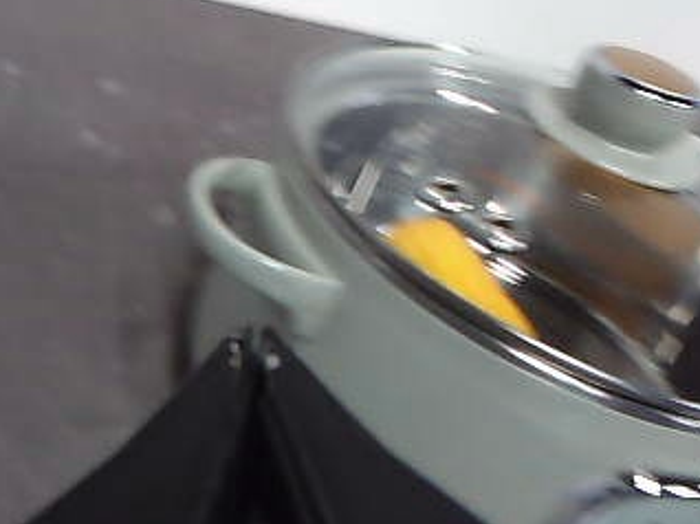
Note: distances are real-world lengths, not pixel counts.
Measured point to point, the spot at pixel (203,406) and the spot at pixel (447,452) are 8.7 inches apart.
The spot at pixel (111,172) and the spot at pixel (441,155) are 7.6 inches apart.
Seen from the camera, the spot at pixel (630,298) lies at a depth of 18.7 inches.
